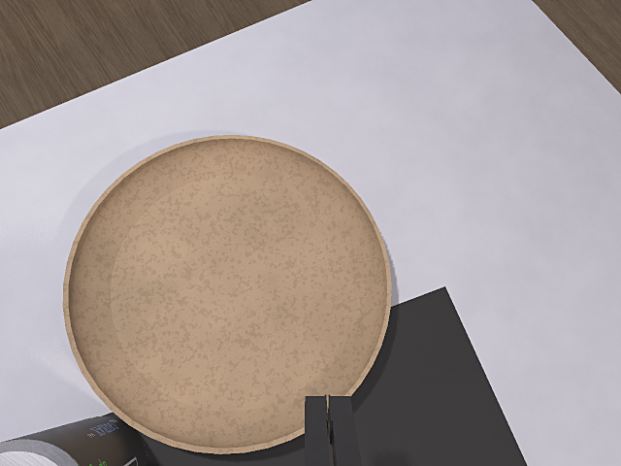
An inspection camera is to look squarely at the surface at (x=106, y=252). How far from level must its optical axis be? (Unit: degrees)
53
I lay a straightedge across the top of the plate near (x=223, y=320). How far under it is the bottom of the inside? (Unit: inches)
1.0
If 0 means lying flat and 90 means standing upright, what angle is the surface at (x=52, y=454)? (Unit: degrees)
44
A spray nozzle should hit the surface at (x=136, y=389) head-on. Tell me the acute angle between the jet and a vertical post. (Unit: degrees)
38
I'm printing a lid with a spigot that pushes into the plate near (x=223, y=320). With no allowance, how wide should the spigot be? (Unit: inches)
8.9
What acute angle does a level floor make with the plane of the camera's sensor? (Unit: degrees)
21
